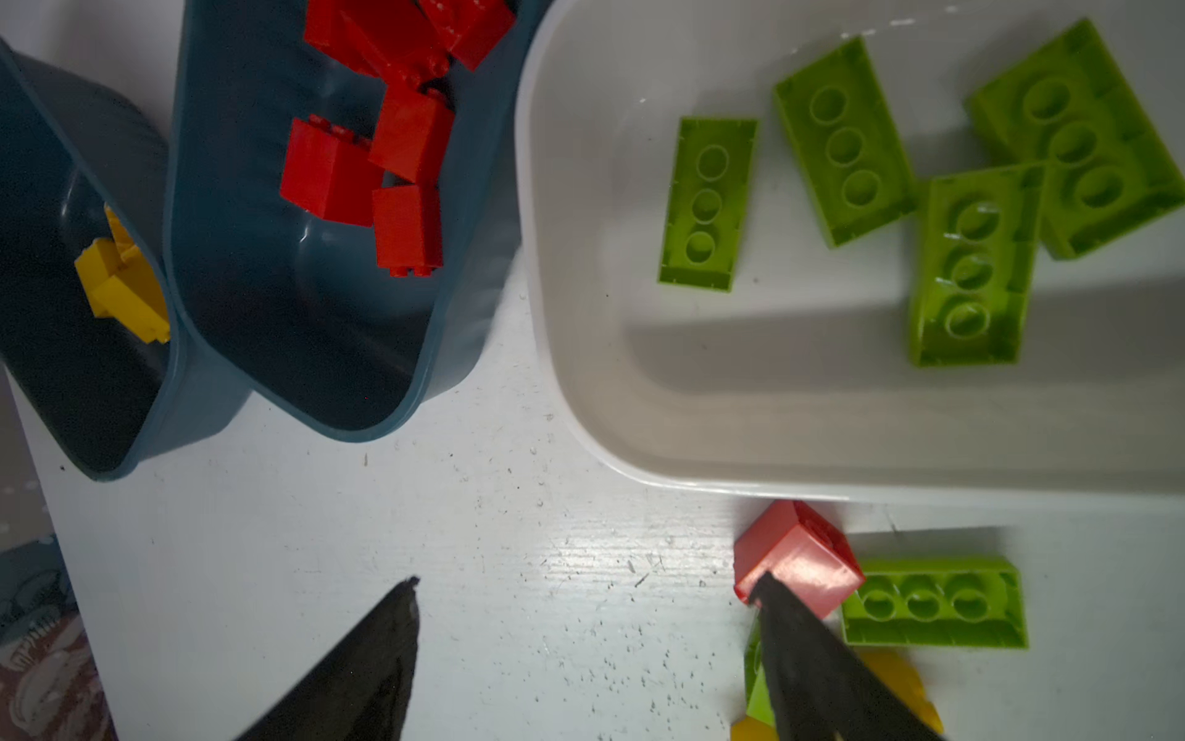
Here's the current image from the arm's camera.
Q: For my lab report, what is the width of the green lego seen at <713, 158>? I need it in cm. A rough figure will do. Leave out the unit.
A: 3
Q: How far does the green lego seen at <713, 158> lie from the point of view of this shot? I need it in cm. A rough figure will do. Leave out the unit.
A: 17
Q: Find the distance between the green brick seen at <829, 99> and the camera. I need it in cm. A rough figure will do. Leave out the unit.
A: 16
